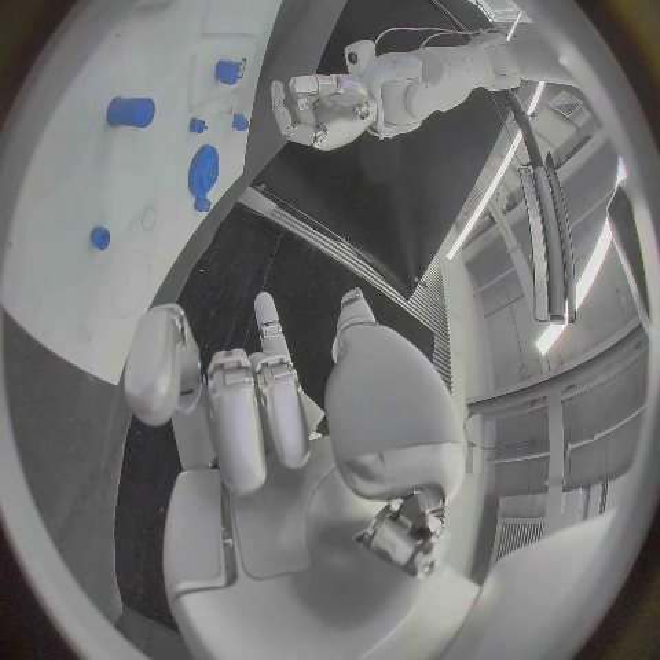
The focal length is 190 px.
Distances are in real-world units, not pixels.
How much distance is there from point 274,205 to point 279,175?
0.483ft

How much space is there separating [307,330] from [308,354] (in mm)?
82

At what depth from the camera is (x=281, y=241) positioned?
839mm

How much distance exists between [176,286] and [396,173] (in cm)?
109.3

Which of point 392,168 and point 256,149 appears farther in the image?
point 392,168

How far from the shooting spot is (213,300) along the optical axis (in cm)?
68.9

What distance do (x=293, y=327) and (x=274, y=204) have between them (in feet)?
2.107

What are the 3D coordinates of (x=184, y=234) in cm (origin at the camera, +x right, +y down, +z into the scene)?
(-21.1, -11.6, 22.1)

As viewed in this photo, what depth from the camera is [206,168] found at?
0.603 feet

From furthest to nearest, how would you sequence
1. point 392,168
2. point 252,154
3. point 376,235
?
point 376,235, point 392,168, point 252,154

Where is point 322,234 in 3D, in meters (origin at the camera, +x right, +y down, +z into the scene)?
(-0.010, -0.468, 1.082)

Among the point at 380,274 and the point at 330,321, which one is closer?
the point at 330,321

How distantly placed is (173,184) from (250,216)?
725mm

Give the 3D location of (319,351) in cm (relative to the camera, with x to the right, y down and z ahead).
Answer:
(-1.9, 7.4, 79.2)

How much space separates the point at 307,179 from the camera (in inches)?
36.27

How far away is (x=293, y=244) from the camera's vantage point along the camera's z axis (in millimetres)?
858

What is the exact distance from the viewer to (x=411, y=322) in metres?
1.060

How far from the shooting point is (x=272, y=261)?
0.809 m

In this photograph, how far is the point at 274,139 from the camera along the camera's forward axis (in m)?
0.406

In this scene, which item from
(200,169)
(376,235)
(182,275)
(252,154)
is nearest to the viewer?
(200,169)

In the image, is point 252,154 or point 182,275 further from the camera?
point 252,154

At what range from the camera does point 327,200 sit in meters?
0.985

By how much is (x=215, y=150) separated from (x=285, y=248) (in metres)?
0.661
